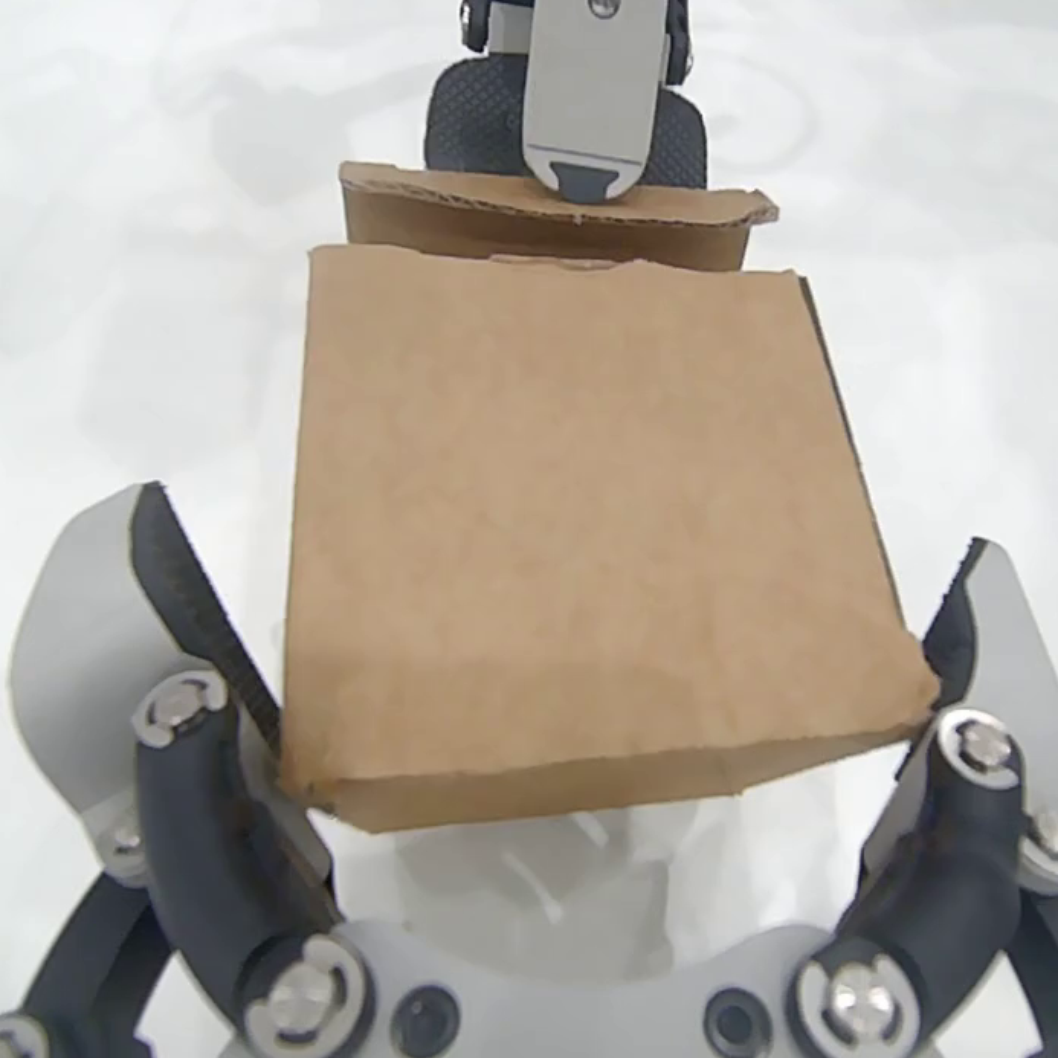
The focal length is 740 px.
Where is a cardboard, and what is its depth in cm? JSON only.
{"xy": [590, 561], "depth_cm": 9.2}
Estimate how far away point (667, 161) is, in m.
0.153
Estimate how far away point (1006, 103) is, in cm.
31.3
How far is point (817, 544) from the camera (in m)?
0.099
